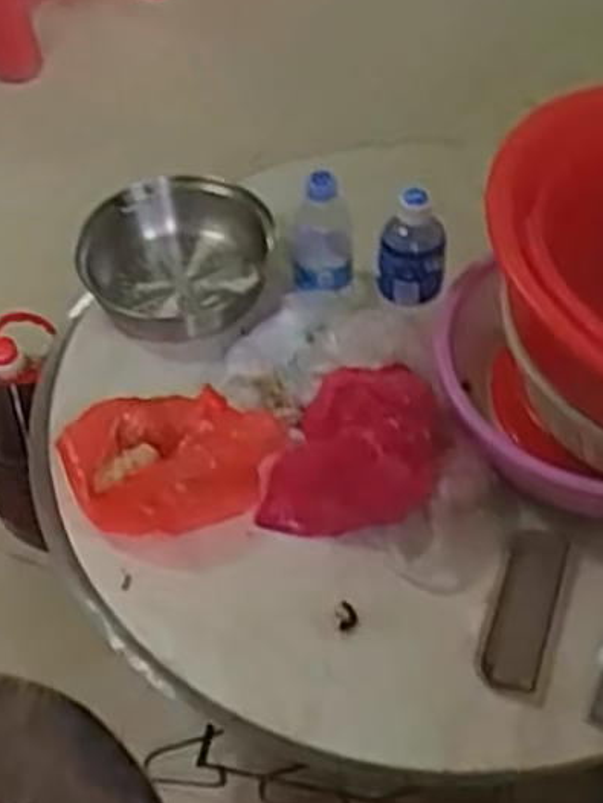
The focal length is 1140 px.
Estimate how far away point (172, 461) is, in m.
1.06
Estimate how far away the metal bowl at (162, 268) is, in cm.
127.2
